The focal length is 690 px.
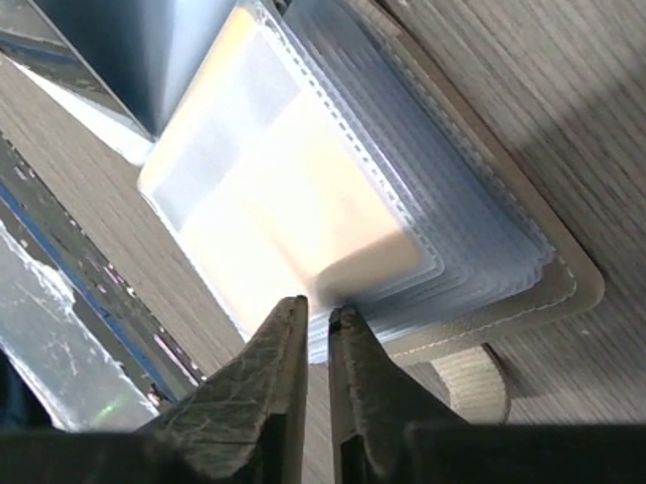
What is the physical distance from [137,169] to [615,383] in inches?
6.32

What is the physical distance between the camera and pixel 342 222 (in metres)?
0.128

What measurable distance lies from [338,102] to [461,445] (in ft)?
0.274

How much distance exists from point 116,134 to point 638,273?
130 mm

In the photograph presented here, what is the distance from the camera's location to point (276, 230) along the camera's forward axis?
14.6cm

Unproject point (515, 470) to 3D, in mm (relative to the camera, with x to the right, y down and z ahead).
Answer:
(9, 11, 33)

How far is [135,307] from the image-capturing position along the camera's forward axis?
0.327 m

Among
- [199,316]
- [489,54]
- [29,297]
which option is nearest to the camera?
[489,54]

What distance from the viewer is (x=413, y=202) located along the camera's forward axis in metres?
0.113

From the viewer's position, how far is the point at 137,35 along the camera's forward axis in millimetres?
143

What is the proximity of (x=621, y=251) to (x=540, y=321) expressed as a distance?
0.026 m

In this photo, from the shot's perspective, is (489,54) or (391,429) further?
(489,54)

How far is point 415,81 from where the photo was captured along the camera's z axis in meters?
0.114

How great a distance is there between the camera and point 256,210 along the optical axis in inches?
5.76

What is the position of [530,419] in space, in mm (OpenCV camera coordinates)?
(48, 41, 159)

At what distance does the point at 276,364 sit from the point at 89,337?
1.138 ft

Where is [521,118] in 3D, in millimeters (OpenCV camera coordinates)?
(32, -20, 110)

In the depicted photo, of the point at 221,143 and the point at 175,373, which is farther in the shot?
the point at 175,373

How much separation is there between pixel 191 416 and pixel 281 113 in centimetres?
5.9

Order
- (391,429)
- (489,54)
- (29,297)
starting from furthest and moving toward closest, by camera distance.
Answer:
(29,297), (489,54), (391,429)

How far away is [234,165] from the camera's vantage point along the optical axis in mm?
144

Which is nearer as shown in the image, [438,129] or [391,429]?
[391,429]

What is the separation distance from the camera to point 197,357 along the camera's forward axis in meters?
0.308
